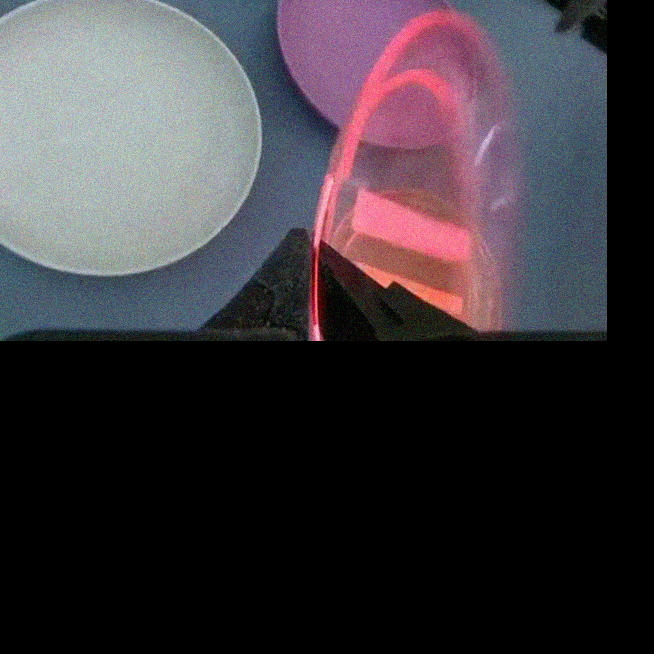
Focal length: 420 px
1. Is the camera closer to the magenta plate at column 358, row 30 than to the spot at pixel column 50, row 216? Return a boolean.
false
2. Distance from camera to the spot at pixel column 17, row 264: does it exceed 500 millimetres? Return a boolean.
false
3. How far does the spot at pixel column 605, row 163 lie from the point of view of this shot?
469 millimetres
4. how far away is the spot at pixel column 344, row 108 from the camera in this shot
349 millimetres
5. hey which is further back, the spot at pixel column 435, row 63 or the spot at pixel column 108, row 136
the spot at pixel column 108, row 136
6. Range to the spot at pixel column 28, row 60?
254 millimetres
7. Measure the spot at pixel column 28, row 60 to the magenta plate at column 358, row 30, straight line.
265 millimetres
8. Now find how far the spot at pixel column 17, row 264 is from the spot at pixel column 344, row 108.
258 millimetres
